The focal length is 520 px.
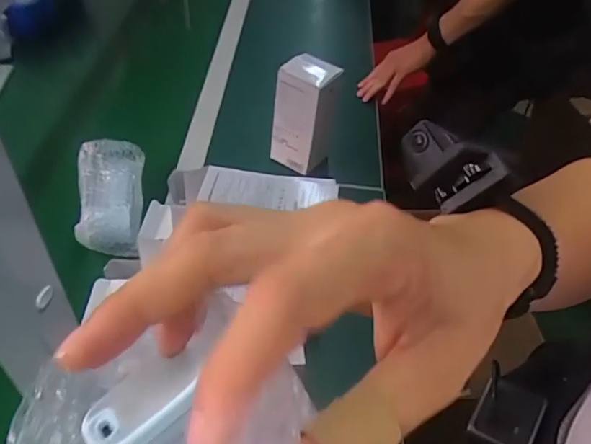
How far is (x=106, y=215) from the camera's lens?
637mm

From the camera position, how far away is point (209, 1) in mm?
1249

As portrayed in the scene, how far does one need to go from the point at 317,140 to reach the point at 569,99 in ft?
3.54

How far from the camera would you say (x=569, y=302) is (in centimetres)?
32.2

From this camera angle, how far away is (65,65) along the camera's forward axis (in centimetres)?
117.4

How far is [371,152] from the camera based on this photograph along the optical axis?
2.974ft

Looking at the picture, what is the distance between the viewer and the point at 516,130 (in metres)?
1.51

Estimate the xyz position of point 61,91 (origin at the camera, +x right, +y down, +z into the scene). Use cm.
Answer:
(-55.4, -30.8, 122.1)

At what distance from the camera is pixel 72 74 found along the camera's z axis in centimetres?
120.1

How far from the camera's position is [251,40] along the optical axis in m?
1.25

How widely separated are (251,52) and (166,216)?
0.75m

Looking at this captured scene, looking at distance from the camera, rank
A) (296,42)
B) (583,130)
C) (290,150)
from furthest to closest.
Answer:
(583,130) → (296,42) → (290,150)

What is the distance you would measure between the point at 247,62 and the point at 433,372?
1.22 m

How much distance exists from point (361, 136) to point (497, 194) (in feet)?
2.17

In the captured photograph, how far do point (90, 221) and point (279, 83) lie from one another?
12.15 inches

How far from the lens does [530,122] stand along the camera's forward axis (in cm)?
153.1

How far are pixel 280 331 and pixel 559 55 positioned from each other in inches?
47.00

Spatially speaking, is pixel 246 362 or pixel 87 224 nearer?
pixel 246 362

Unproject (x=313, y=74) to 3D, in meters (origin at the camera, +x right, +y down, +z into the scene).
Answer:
(0.025, -0.202, 0.707)

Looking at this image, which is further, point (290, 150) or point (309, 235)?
point (290, 150)

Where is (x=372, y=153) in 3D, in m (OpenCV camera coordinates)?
(0.136, -0.121, 0.907)

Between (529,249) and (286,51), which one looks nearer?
(529,249)

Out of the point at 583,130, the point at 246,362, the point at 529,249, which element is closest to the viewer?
the point at 246,362
